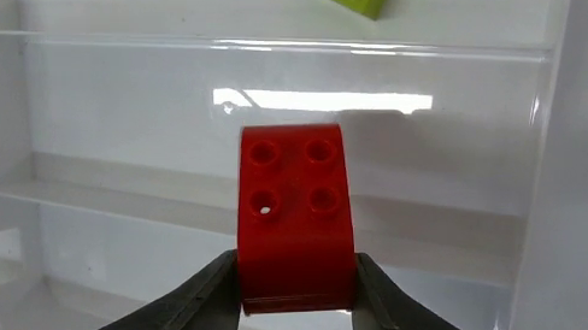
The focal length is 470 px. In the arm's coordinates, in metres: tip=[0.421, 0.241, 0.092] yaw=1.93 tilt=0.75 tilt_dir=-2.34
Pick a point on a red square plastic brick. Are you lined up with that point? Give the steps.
Red square plastic brick: pixel (293, 235)
Where the gripper would land if lowered straight down: (294, 263)
Offset right in the picture ≈ 0.005 m
Offset up in the picture ≈ 0.012 m
Picture right, in the arm's axes = (cos(yaw), sin(yaw)) = (cos(1.93), sin(1.93)) = (-0.352, 0.936)
Picture up, in the arm's axes = (-sin(yaw), cos(yaw)) = (-0.936, -0.352)
Move = offset right · picture right + offset up · picture up = 0.005 · (-0.352, 0.936) + 0.012 · (-0.936, -0.352) = (-0.013, 0.000) m
New position = tip + move = (0.421, 0.241) + (-0.013, 0.000) = (0.408, 0.241) m
Distance to move = √((-0.013)² + 0.000²) = 0.013 m
Lined up (within 0.02 m)? 0.013 < 0.02, so yes
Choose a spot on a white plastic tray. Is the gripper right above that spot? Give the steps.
White plastic tray: pixel (159, 98)
Where the gripper would land if lowered straight down: (294, 263)
Offset right in the picture ≈ -0.100 m
Offset up in the picture ≈ 0.052 m
Picture right, in the arm's axes = (cos(yaw), sin(yaw)) = (cos(1.93), sin(1.93)) = (-0.352, 0.936)
Picture up, in the arm's axes = (-sin(yaw), cos(yaw)) = (-0.936, -0.352)
Move = offset right · picture right + offset up · picture up = -0.100 · (-0.352, 0.936) + 0.052 · (-0.936, -0.352) = (-0.013, -0.112) m
New position = tip + move = (0.421, 0.241) + (-0.013, -0.112) = (0.408, 0.129) m
Distance to move = √((-0.013)² + (-0.112)²) = 0.113 m
Lined up (within 0.02 m)? 0.113 ≥ 0.02, so no
